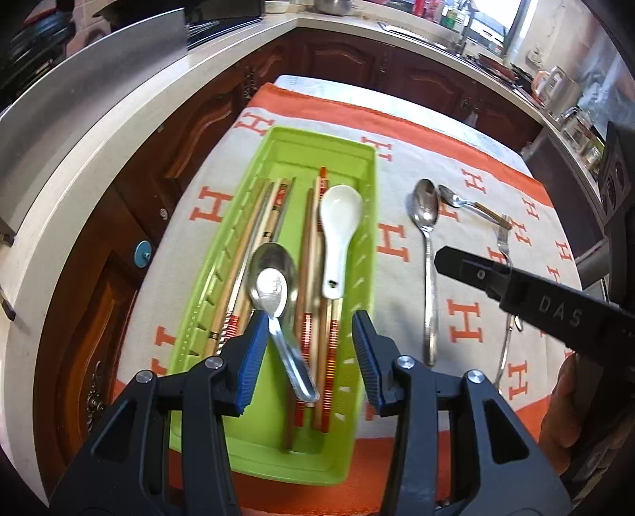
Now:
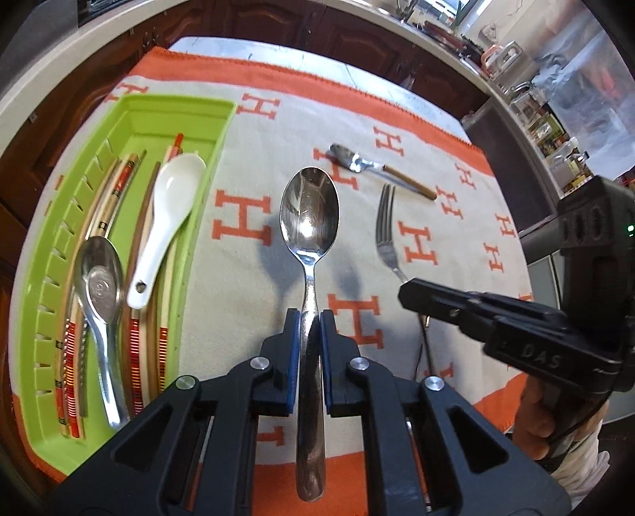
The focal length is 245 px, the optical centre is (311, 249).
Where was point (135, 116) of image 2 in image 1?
[280, 146]
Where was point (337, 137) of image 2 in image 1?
[439, 179]
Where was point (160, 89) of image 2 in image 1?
[290, 124]
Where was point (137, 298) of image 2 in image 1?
[332, 292]
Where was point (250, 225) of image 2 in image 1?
[392, 245]
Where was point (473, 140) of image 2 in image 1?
[533, 174]
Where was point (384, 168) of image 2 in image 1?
[474, 204]
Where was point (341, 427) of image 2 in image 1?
hidden
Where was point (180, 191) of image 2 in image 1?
[343, 214]
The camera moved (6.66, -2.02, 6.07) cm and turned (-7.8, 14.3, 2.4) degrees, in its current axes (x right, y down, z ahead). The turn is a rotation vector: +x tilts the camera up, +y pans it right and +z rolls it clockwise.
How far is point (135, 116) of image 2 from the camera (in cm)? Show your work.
Match in image 1: (280, 146)
Lens distortion: too large to triangulate
Depth: about 15.8 cm
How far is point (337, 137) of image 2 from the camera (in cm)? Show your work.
Match in image 1: (439, 179)
Lens distortion: too large to triangulate
Depth: about 26.0 cm
